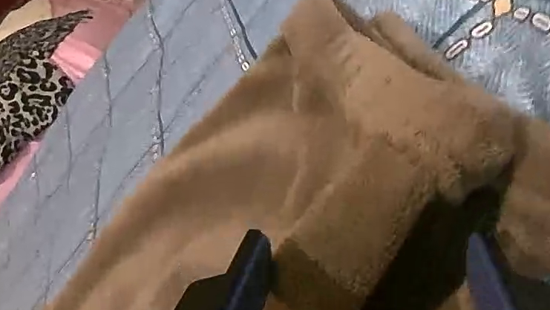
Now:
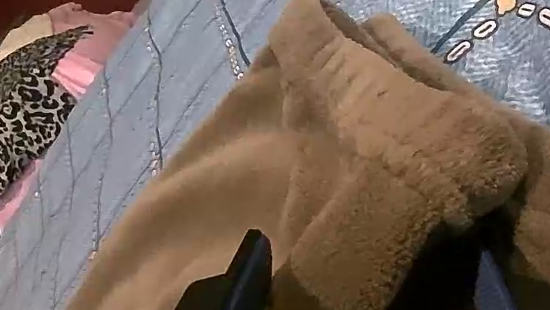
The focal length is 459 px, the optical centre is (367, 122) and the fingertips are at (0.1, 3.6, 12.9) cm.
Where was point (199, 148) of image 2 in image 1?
[204, 132]
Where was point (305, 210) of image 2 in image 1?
[311, 187]
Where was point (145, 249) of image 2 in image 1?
[146, 230]
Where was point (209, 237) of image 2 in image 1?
[213, 218]
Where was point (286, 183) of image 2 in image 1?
[292, 163]
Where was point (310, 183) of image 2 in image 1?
[317, 162]
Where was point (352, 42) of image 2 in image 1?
[360, 36]
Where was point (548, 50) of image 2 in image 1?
[539, 51]
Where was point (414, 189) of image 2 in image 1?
[414, 165]
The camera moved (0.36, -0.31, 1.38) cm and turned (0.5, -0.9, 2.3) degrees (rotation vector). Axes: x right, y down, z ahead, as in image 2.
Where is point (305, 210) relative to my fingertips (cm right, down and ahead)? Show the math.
Match in image 1: (311, 187)
Lens distortion: small
With the camera's turn undone = (311, 187) rotated by (-0.5, 0.9, -2.3) degrees = (321, 193)
Shift in y = 193 - 210 = -17 px
Pixels from centre = 193 - 122 = 71 px
Depth = (focal length * move down - pixels from centre * move ahead) / shift = (459 * (-0.31) - 71 * 1.38) / (-17) = (-142.29 - 97.98) / (-17) = -240.27 / (-17) = 14.1 cm
Right of the camera = (x - centre x) * depth / focal length = (305 - 367) * 14.1 / 459 = -1.9 cm
Down from the camera = (y - centre y) * depth / focal length = (210 - 122) * 14.1 / 459 = 2.7 cm
From the fingertips = (right, down, depth) - fingertips = (-1.9, 2.7, 14.1) - (0.1, 3.6, 12.9) = (-2.0, -0.9, 1.2) cm
If I closed now, would that point be between the fingertips? maybe
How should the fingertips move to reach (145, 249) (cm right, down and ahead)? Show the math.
Match in image 1: (146, 230)
Lens distortion: too large to triangulate
Depth by eye ~ 20.7 cm
Right of the camera ~ -11.3 cm
Down from the camera ~ 6.4 cm
From the fingertips = (right, down, depth) - fingertips = (-11.3, 6.4, 20.7) - (0.1, 3.6, 12.9) = (-11.4, 2.8, 7.8) cm
If I closed now, would that point be between the fingertips? no
